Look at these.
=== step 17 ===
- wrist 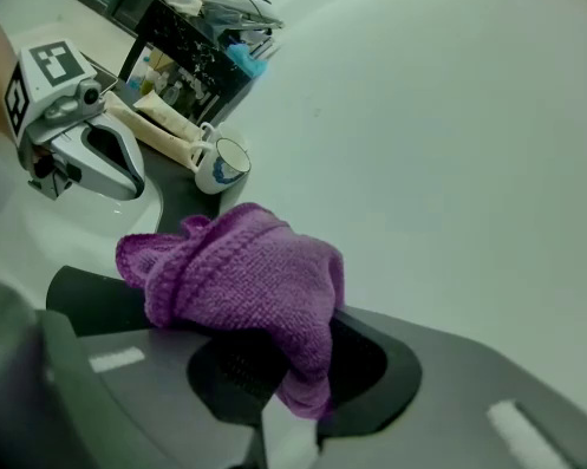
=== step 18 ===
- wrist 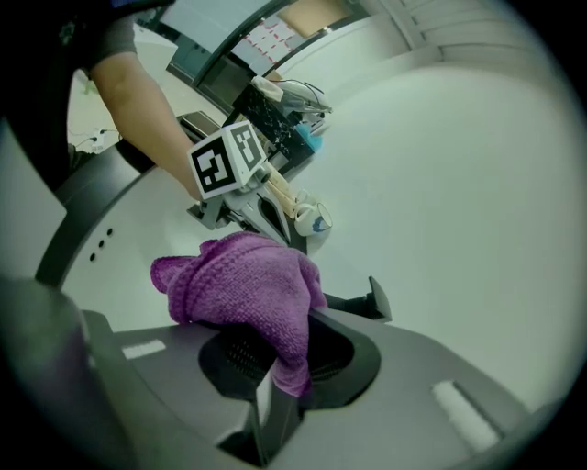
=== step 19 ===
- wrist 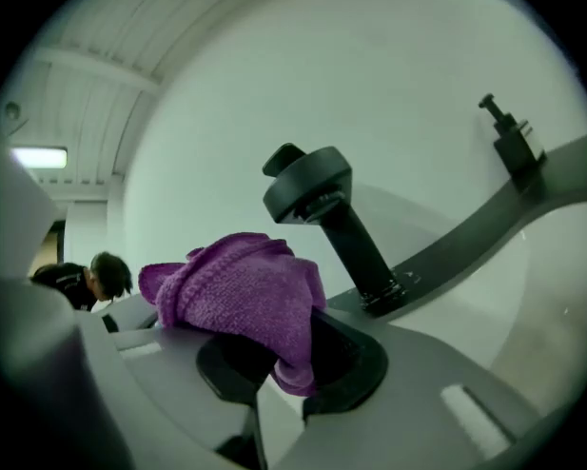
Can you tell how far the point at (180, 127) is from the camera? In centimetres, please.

41.9 cm, roughly.

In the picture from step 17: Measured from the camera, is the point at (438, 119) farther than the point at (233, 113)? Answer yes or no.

No

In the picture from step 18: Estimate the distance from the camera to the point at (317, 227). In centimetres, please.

I'd say 37.4 cm.

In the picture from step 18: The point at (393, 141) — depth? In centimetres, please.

39.1 cm.

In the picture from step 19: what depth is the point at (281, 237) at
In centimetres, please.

The depth is 25.8 cm.

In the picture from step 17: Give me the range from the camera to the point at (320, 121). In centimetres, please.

About 23.4 cm from the camera.

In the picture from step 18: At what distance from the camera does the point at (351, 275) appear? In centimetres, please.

About 28.2 cm.

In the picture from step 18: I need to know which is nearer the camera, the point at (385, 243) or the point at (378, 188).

The point at (385, 243) is the nearer one.

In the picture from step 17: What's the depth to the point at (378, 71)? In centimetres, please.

18.9 cm.

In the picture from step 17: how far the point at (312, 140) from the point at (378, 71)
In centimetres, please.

16.0 cm

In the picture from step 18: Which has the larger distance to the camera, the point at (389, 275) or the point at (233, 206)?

The point at (389, 275) is the more distant one.

